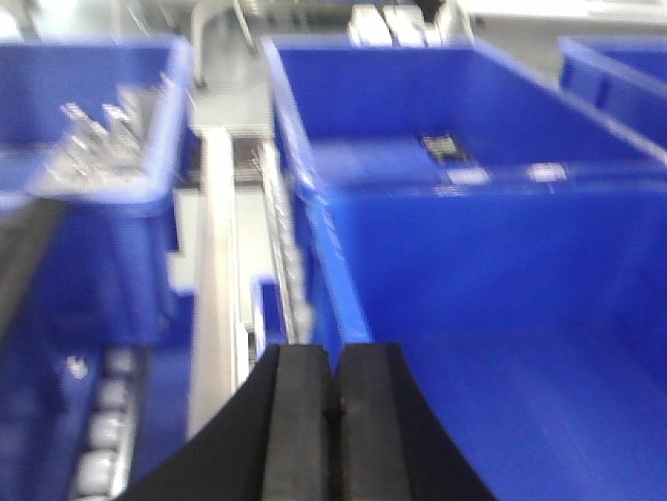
* **viewer distance to the point at (396,163) (metres):** 0.82
* **further back: the point at (341,239) or the point at (652,55):** point at (652,55)
* **line length the point at (75,311) to the point at (396,163) (metres):** 0.52
* **the point at (75,311) depth value (metres):** 0.45
